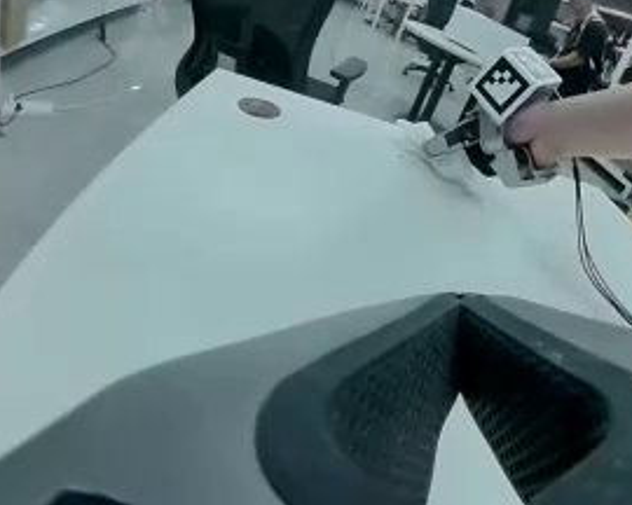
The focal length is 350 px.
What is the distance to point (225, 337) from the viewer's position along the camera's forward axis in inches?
9.76

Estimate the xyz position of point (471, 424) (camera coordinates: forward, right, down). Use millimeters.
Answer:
(233, 95, 124)

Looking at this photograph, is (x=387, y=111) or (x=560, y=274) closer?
(x=560, y=274)

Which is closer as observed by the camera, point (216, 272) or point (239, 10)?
point (216, 272)

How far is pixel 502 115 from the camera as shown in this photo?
12.87 inches

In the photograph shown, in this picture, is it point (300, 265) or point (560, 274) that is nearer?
point (300, 265)

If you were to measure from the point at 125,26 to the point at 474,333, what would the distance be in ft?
10.501

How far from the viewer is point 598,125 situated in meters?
0.251

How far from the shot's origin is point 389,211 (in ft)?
1.268

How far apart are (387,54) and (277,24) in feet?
12.234

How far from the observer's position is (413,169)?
0.465 m

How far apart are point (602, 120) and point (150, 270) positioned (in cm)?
40.3

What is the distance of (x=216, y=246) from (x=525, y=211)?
1.357 feet

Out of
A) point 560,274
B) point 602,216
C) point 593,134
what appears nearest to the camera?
point 593,134

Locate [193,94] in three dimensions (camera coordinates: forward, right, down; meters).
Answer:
(0.445, -0.168, -0.189)

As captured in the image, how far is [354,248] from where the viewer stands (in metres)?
0.333

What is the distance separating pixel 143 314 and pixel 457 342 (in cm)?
20.3

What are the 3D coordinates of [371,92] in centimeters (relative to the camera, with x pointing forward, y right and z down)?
(282.1, 41.4, -134.8)

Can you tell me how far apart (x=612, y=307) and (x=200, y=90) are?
1.953 ft

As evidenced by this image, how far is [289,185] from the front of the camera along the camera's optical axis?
0.373 meters

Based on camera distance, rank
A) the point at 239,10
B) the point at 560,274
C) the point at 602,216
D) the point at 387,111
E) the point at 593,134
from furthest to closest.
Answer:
the point at 387,111, the point at 239,10, the point at 602,216, the point at 560,274, the point at 593,134

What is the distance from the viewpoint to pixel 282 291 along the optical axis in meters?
0.284

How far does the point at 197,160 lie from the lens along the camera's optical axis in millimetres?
363
